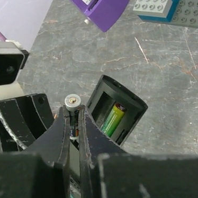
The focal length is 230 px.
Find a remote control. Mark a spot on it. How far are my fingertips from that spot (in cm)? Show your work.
Where the fingertips would meet: pixel (75, 111), depth: about 14.9 cm
Remote control: pixel (130, 103), depth: about 15.3 cm
Ahead = object depth - fingertip depth = 15.3 - 14.9 = 0.4 cm
Right of the fingertips: about 3.6 cm
Down from the fingertips: about -0.5 cm
Total distance = sqrt(ahead^2 + right^2 + down^2) = sqrt(0.4^2 + 3.6^2 + (-0.5)^2) = 3.7 cm
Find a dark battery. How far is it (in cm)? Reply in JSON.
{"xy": [72, 102], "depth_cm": 13.6}
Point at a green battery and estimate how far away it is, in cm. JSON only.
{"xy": [113, 118], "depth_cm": 16.1}
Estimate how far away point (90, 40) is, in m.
0.562
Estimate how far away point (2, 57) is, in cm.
21.7
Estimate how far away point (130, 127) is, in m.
0.157
